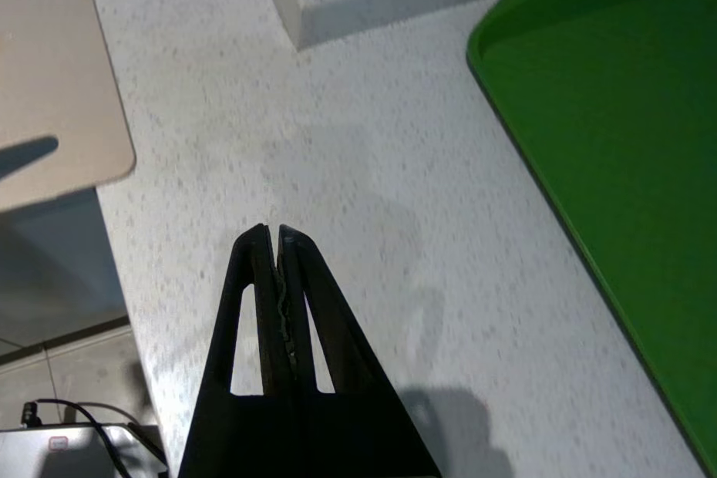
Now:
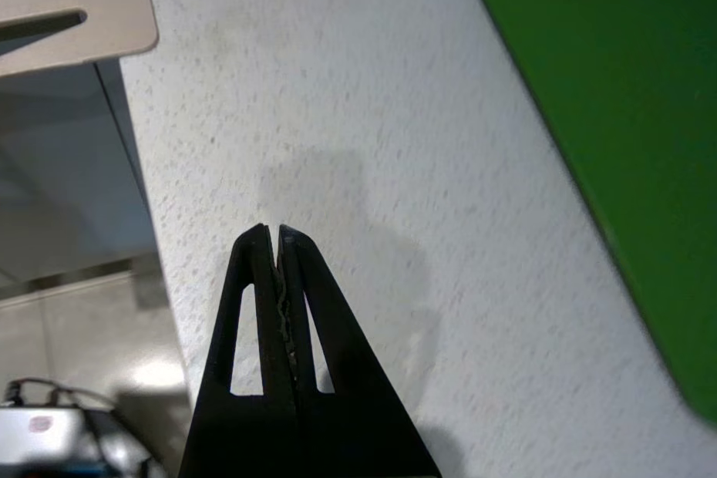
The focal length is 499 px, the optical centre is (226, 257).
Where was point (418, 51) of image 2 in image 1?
[417, 151]
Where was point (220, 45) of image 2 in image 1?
[203, 162]
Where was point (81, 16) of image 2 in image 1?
[51, 142]
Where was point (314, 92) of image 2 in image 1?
[308, 210]
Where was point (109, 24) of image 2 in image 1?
[82, 150]
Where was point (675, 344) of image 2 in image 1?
out of view
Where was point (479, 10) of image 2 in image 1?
[479, 96]
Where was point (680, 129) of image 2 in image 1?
out of view
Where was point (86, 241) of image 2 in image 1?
[88, 306]
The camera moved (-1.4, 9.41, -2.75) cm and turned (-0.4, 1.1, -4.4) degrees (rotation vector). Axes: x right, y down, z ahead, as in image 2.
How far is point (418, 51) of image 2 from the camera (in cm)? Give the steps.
Same point in image 1: (417, 151)
Lens distortion: small
Without the rotation = (417, 151) rotated by (0.4, -1.1, 4.4) degrees = (414, 163)
Disparity in y = 163 - 51 = 112 px
Pixels from centre = 163 - 257 = -94 px
Depth = (focal length × move down - pixels from centre × move ahead) / disparity = (499 × 9.41 - (-94) × (-2.75)) / 112 = (4695.59 - 258.5) / 112 = 4437.09 / 112 = 39.6 cm
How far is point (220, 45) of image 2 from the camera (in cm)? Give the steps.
Same point in image 1: (203, 162)
Lens distortion: small
Without the rotation = (203, 162) rotated by (0.4, -1.1, 4.4) degrees = (201, 156)
Disparity in y = 156 - 45 = 111 px
Pixels from centre = 156 - 257 = -101 px
Depth = (focal length × move down - pixels from centre × move ahead) / disparity = (499 × 9.41 - (-101) × (-2.75)) / 111 = (4695.59 - 277.75) / 111 = 4417.84 / 111 = 39.8 cm
